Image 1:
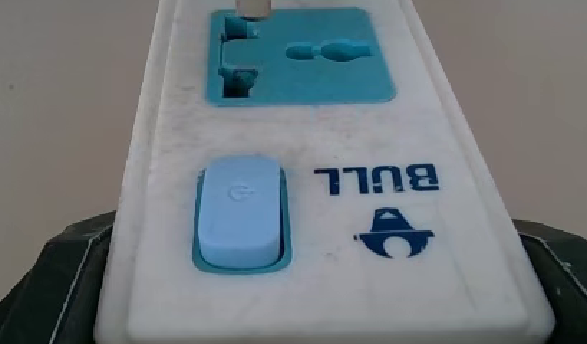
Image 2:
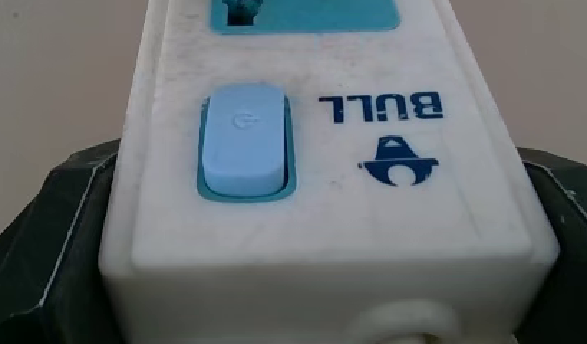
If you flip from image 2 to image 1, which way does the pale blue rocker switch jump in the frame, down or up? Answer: down
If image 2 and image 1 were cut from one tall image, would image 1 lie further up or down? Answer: up
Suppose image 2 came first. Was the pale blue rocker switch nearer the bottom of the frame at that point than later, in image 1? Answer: no
